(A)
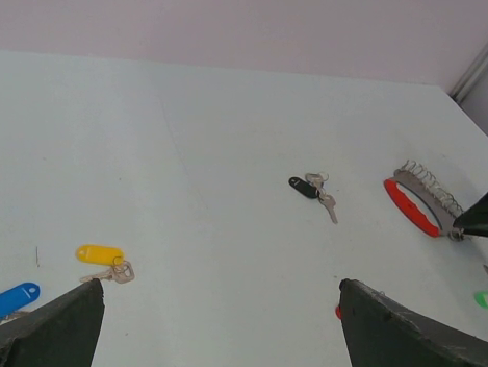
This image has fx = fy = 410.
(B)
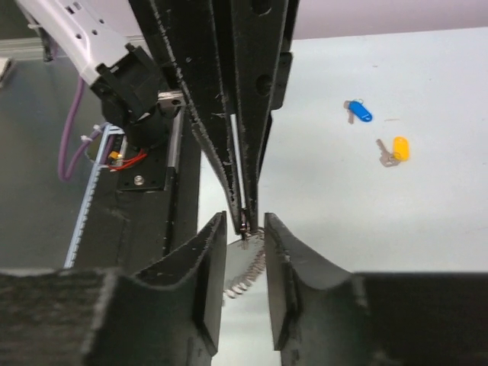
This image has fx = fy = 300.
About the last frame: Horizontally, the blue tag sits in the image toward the right.
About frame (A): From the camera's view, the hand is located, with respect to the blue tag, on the right.
